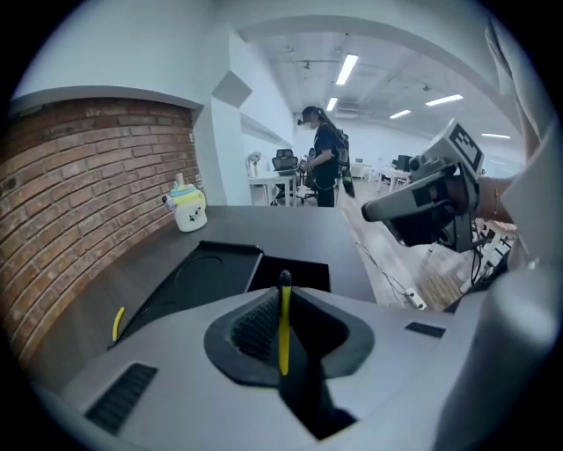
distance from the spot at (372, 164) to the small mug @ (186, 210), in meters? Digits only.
6.21
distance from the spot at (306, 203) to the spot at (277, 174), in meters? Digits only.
1.32
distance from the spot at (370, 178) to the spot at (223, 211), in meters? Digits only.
5.91
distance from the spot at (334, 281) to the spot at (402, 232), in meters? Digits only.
0.15
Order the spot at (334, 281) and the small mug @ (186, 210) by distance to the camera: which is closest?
spot at (334, 281)
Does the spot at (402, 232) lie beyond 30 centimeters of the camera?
no
